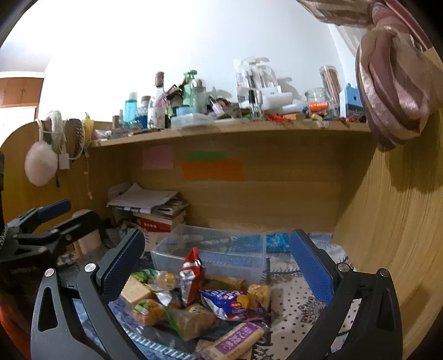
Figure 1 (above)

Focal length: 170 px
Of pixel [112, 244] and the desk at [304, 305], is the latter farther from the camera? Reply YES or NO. NO.
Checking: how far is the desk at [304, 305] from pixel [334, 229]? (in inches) It's about 11.7 in.
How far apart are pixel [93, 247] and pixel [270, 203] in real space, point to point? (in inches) That's roughly 22.6 in.
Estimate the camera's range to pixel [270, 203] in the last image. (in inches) I'd estimate 20.1 in.
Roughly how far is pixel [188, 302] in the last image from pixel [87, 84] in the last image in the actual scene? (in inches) approx 47.4 in
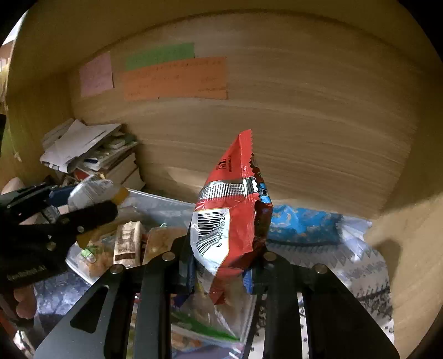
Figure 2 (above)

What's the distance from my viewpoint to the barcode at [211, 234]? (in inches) Roughly 3.3 in.
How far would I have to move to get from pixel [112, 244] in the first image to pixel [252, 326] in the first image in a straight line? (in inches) Looks like 19.4 in.
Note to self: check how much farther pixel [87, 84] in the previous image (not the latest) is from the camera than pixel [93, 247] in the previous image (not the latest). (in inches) About 11.3 in.
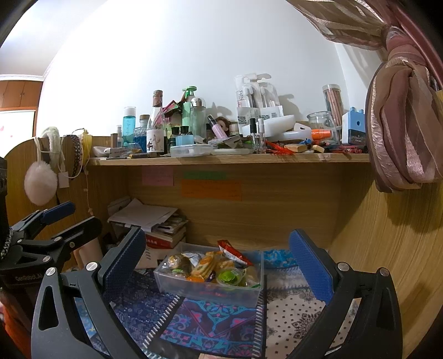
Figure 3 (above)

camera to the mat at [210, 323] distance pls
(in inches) That's 10.7 in.
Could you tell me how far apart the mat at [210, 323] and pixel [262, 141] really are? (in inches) Just about 15.1 in.
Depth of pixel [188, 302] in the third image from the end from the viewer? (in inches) 9.9 in.
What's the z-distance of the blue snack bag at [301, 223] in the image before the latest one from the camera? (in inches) 10.5 in or so.
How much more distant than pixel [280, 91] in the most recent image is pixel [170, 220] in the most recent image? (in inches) About 4.3 in further away.
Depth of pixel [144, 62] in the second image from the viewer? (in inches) It's roughly 8.5 in from the lens.
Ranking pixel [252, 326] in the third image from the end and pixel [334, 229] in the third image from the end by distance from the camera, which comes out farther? That's pixel [334, 229] in the third image from the end.
